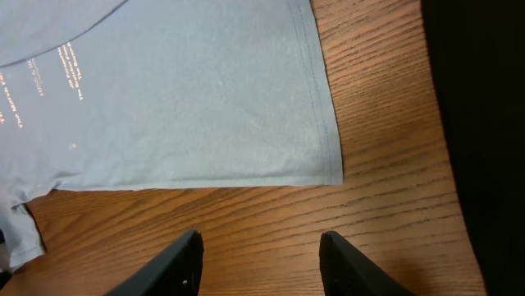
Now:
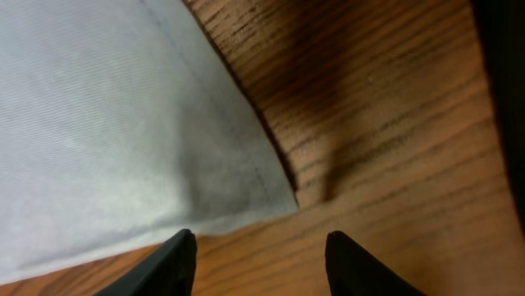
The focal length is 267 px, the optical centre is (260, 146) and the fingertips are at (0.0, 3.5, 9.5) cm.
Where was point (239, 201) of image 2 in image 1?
[316, 170]
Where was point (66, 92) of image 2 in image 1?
[265, 101]
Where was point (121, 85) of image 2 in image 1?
[289, 106]
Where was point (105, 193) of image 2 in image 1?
[252, 150]
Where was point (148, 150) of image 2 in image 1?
[285, 135]
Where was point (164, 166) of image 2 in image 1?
[288, 144]
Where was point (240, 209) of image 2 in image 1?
[315, 174]
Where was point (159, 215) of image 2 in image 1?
[271, 169]
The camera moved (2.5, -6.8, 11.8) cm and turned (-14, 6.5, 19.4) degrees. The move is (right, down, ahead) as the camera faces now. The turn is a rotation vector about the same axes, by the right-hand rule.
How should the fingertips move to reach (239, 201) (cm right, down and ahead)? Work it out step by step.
Match in image 1: (316, 170)
Lens distortion: small
With the camera's turn undone = (316, 170) rotated by (14, -6.5, -19.4) degrees = (280, 91)
Parallax in y = 91 - 201 = -110 px
Pixels from centre = 91 - 146 = -55 px
Depth = (focal length · move down - pixels from centre · move ahead) / parallax = (267 · (-6.8) - (-55) · 11.8) / (-110) = (-1815.6 - (-649)) / (-110) = -1166.6 / (-110) = 10.6 cm
Right of the camera = (x - centre x) · depth / focal length = (239 - 260) · 10.6 / 267 = -0.8 cm
Down from the camera = (y - centre y) · depth / focal length = (201 - 146) · 10.6 / 267 = 2.2 cm
From the fingertips = (right, down, depth) - fingertips = (-0.8, 2.2, 10.6) - (0.0, 3.5, 9.5) = (-0.8, -1.3, 1.1) cm
Between the fingers? no
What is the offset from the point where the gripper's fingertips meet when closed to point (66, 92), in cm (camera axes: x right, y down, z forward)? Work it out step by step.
Match in image 1: (265, 101)
Lens distortion: small
With the camera's turn undone = (265, 101) rotated by (14, -6.5, -19.4) degrees = (206, 36)
Parallax in x = 206 - 66 = 140 px
Pixels from centre = 206 - 260 = -54 px
Depth = (focal length · move right - pixels from centre · move ahead) / parallax = (267 · 2.5 - (-54) · 11.8) / 140 = (667.5 - (-637.2)) / 140 = 1304.7 / 140 = 9.3 cm
Right of the camera = (x - centre x) · depth / focal length = (66 - 260) · 9.3 / 267 = -6.8 cm
Down from the camera = (y - centre y) · depth / focal length = (92 - 146) · 9.3 / 267 = -1.9 cm
From the fingertips = (right, down, depth) - fingertips = (-6.8, -1.9, 9.3) - (0.0, 3.5, 9.5) = (-6.8, -5.4, -0.2) cm
Between the fingers? no
